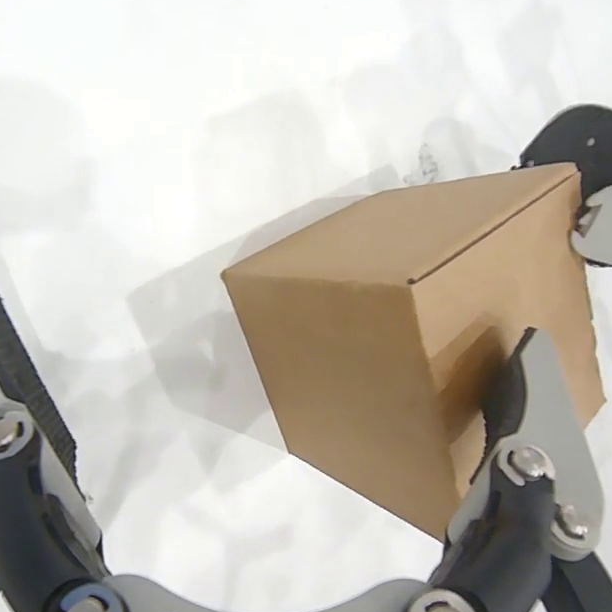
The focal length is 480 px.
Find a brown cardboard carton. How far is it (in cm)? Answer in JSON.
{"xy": [378, 320], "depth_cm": 11.2}
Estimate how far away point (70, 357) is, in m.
0.139
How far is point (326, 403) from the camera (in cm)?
14.6
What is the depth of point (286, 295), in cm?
13.7
